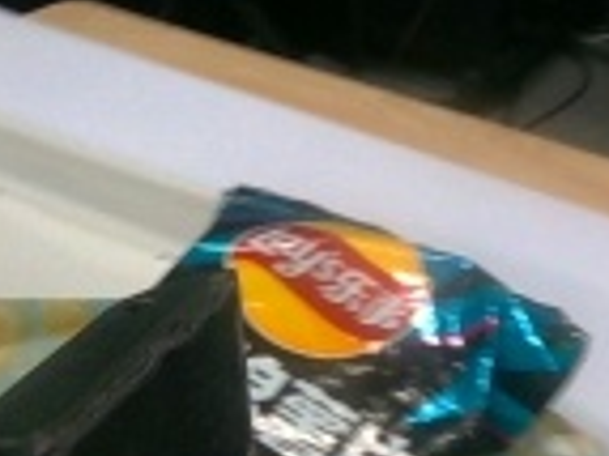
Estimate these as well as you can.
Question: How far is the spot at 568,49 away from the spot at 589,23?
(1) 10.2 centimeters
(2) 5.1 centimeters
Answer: 1

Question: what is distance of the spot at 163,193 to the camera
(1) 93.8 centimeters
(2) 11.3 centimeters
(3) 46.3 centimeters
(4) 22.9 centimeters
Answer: 3

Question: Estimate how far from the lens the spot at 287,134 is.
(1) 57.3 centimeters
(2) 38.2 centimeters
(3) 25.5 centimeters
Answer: 1

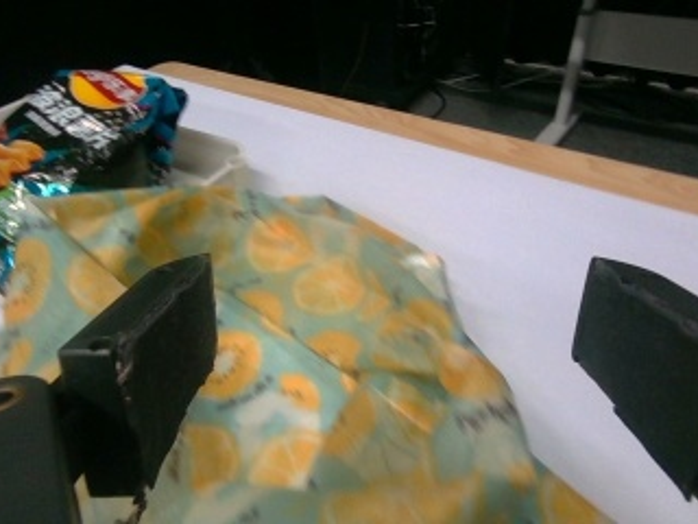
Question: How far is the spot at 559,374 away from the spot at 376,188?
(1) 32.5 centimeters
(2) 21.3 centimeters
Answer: 2

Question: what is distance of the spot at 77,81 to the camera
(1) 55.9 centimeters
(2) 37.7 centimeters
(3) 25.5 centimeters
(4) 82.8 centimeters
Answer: 2

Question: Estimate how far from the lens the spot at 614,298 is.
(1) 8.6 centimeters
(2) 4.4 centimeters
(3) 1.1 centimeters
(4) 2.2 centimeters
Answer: 1

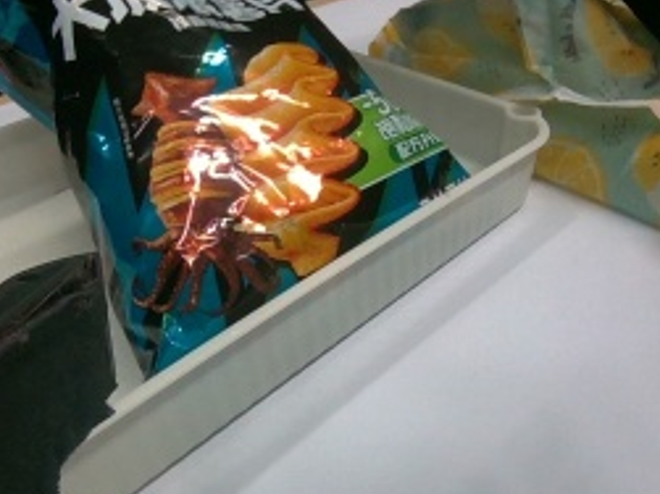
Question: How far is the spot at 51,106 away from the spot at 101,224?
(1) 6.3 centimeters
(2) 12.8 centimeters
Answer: 1

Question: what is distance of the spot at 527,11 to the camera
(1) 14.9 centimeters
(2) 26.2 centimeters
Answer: 2

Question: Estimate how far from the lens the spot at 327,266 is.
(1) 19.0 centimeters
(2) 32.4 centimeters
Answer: 1

